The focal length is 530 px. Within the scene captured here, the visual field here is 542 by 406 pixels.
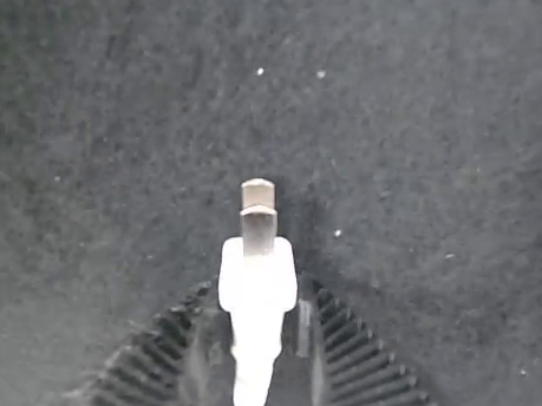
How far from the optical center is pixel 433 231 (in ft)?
0.377

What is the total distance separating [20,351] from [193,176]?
0.203ft

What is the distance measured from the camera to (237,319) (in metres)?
0.111

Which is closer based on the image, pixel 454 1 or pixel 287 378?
pixel 454 1

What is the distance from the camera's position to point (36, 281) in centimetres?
12.0

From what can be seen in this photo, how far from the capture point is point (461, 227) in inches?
4.51

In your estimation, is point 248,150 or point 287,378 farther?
point 287,378

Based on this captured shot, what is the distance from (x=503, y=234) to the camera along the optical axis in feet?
0.378

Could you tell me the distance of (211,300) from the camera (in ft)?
0.371

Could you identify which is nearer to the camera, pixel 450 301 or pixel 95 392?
pixel 95 392

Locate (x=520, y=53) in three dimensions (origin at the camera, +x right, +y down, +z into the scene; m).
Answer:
(0.046, -0.028, 0.101)

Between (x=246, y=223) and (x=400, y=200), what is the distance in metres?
0.033

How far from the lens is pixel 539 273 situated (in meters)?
0.119

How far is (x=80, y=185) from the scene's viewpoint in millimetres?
111

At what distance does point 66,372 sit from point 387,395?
0.265ft

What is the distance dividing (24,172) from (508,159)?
0.098 metres

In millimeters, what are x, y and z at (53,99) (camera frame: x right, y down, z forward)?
(-42, -20, 104)

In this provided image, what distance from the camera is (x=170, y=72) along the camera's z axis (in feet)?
0.335

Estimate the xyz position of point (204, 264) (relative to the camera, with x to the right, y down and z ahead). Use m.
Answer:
(-0.015, 0.014, 0.118)

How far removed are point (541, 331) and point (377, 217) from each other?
0.050 metres
